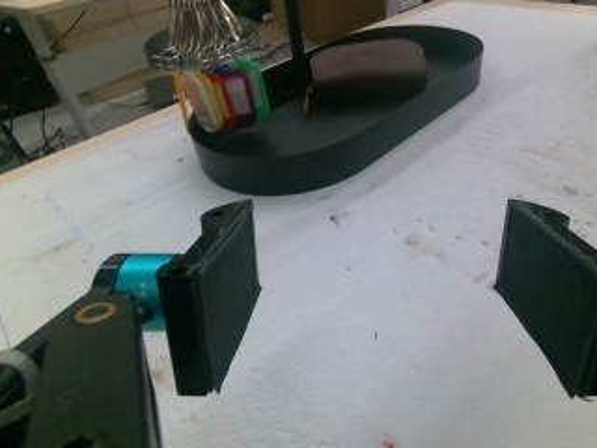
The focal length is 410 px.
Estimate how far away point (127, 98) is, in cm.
216.5
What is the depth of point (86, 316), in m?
0.066
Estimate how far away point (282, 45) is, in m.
2.573
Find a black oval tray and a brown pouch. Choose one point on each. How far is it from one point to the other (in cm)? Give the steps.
Black oval tray: pixel (314, 163), depth ≈ 26.2 cm
Brown pouch: pixel (366, 71), depth ≈ 35.9 cm
Difference across the image ≈ 10.3 cm
Depth difference = 35.9 − 26.2 = 9.7 cm
Total distance = √(difference across the image² + depth difference²) = √(10.3² + 9.7²) = 14.1 cm
